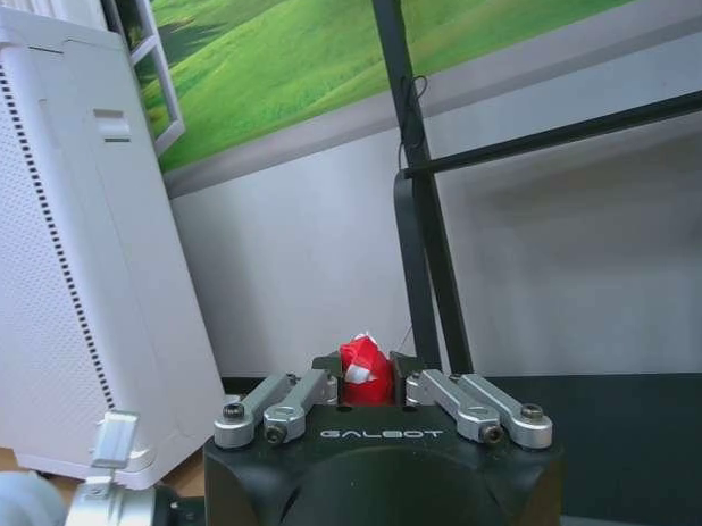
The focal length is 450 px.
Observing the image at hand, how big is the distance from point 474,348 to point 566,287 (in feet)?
0.84

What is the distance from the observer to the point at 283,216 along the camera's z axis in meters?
1.25

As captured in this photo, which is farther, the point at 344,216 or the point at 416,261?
the point at 344,216

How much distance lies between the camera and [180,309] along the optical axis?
3.555 ft

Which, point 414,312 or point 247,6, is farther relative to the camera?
point 247,6

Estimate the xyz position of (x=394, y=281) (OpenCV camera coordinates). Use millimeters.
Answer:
(111, 47, 1133)

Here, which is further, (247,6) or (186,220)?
(186,220)

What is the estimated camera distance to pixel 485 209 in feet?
3.23

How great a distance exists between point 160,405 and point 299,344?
17.45 inches

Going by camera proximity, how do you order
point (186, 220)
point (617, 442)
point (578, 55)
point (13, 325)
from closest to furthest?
point (617, 442) → point (578, 55) → point (13, 325) → point (186, 220)

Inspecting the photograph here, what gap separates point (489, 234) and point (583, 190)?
8.11 inches

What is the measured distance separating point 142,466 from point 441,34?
1.12m

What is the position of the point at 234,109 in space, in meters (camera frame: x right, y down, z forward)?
(-0.325, -0.428, 1.229)

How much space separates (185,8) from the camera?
4.007ft

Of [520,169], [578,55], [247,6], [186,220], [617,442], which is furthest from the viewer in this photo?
[186,220]

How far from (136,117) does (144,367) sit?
58.4cm

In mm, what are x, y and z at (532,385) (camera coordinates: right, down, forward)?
(388, 264, 952)

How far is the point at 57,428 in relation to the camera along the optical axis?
105.6cm

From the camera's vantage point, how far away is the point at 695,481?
608 mm

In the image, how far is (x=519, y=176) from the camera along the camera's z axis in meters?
0.94

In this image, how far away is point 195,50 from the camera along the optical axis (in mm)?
1241

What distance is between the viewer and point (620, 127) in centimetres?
60.2
